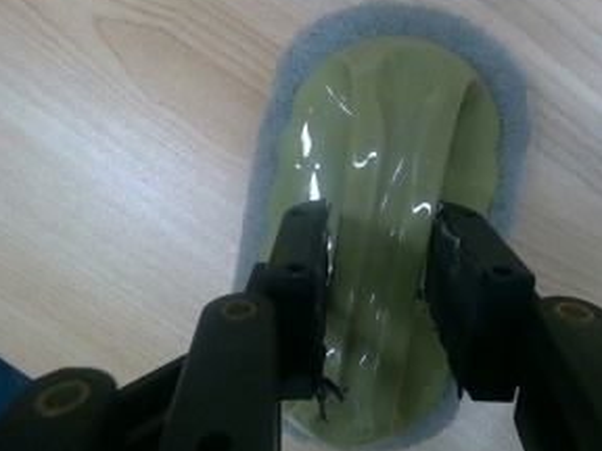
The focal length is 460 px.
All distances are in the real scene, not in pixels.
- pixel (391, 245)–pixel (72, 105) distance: 130 mm
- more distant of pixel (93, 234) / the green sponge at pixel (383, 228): pixel (93, 234)
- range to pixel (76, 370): 64 mm
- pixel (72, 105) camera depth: 164 mm
